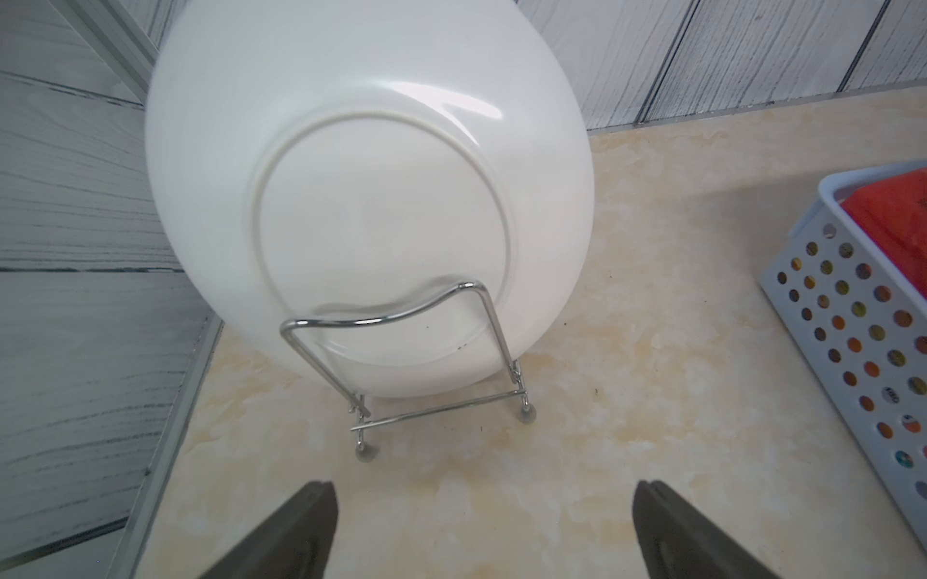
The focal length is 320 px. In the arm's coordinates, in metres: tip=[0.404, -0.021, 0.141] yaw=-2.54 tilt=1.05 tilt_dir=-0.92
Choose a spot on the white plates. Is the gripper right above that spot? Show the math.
White plates: at (370, 201)
Spot straight below the gripper: (493, 512)
Offset right in the picture ≈ -0.037 m
Offset up in the picture ≈ 0.091 m
Picture right, in the arm's axes = (cos(yaw), sin(yaw)) = (cos(-2.54), sin(-2.54)) = (-0.824, -0.566)
Picture up, in the arm's axes = (-sin(yaw), cos(yaw)) = (0.566, -0.824)
Move = offset right × picture right + offset up × picture up = -0.037 × (-0.824, -0.566) + 0.091 × (0.566, -0.824) = (0.082, -0.054) m
Goal = tip + move = (0.404, -0.021) + (0.082, -0.054) = (0.486, -0.075) m
Distance to move = √(0.082² + (-0.054)²) = 0.098 m
Lined up (within 0.02 m)? 0.098 ≥ 0.02, so no
